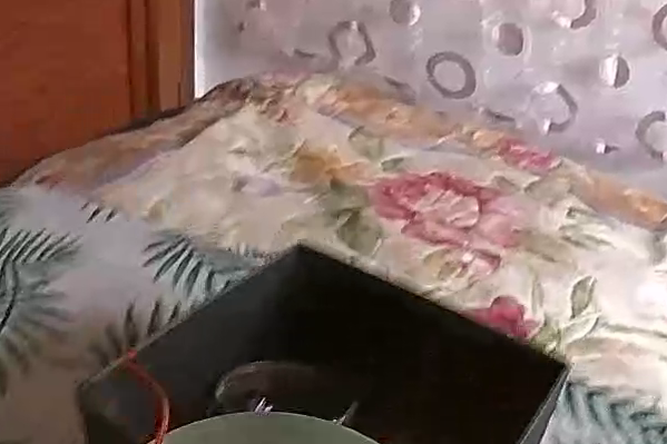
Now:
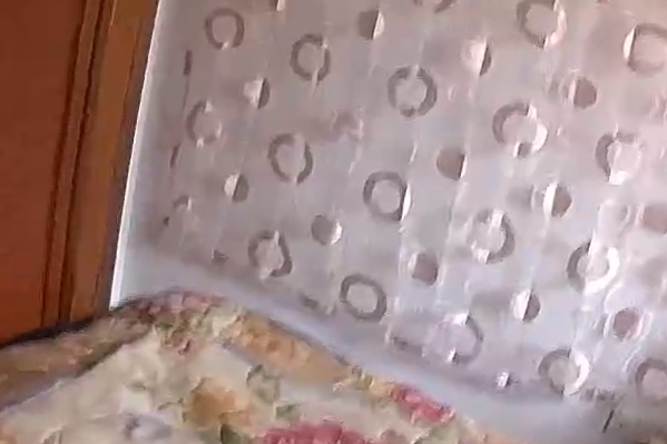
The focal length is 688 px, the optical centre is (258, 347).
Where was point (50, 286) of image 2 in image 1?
[135, 86]
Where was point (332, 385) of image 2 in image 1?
[435, 140]
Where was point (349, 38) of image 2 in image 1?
out of view
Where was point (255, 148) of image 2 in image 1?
out of view
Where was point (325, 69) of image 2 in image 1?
out of view
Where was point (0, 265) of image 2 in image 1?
[83, 62]
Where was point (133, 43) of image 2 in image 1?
out of view
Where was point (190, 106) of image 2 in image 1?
out of view
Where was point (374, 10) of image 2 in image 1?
out of view
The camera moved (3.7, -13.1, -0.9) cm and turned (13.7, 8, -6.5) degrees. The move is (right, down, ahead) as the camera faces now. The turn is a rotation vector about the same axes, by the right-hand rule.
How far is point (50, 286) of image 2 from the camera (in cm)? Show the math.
Same point in image 1: (135, 86)
Lens distortion: too large to triangulate
Depth by eye ≈ 137.0 cm
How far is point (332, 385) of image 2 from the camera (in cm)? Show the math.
Same point in image 1: (435, 140)
Lens distortion: too large to triangulate
Depth by eye ≈ 136.0 cm
